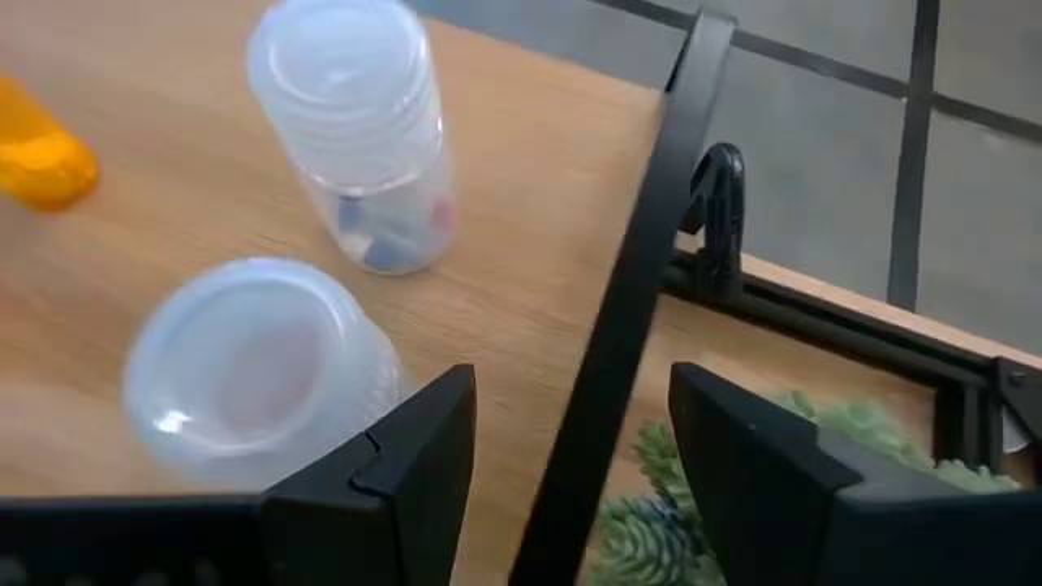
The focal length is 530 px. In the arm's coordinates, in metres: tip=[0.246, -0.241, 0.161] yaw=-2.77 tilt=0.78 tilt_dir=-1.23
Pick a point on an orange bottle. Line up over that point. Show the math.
Orange bottle: pixel (49, 165)
Going straight down, the gripper lands at: (583, 384)
Offset right in the image: about -0.132 m
Offset up in the image: about 0.056 m
Image right, in the arm's axes = (cos(yaw), sin(yaw)) = (cos(-2.77), sin(-2.77)) = (-0.932, -0.363)
Image up, in the arm's axes = (-sin(yaw), cos(yaw)) = (0.363, -0.932)
Move = offset right * image right + offset up * image up = -0.132 * (-0.932, -0.363) + 0.056 * (0.363, -0.932) = (0.143, -0.004) m
New position = tip + move = (0.246, -0.241) + (0.143, -0.004) = (0.389, -0.245) m
Distance to move = sqrt(0.143^2 + (-0.004)^2) = 0.143 m
Lined up before moving (within 0.02 m)? 0.143 >= 0.02, so no
